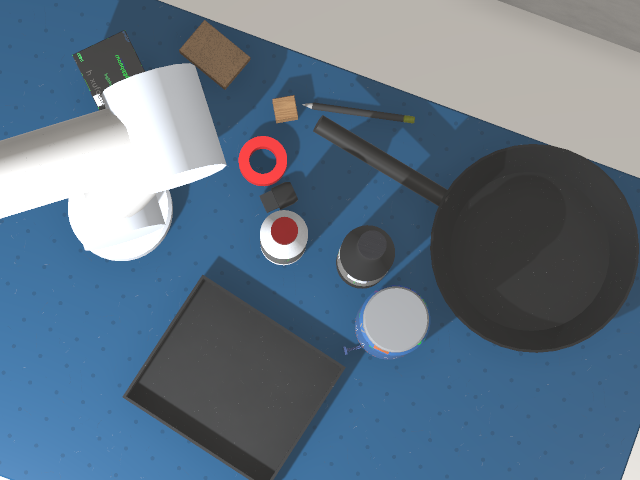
What's the camera's distance to the plug at [279, 197]? -> 236cm
Verify: the jar at [392, 322] has smaller depth from the camera than pixel [210, 136]. Answer yes or no. -> No
Find the depth of the pan at [522, 241]. -> 237cm
Which of pixel [443, 226] or pixel [292, 9] is the shorter distance from the camera? -> Pixel [443, 226]
Tell me how far into the scene the tray at [234, 382] sits, measured from the camera. -> 235cm
What is the direct line distance between the pan at [522, 241] and the jar at [392, 322]? -> 24cm
How far off is pixel [148, 479] from whoever took this picture? -> 234cm
Range to pixel [519, 229]? -> 238cm
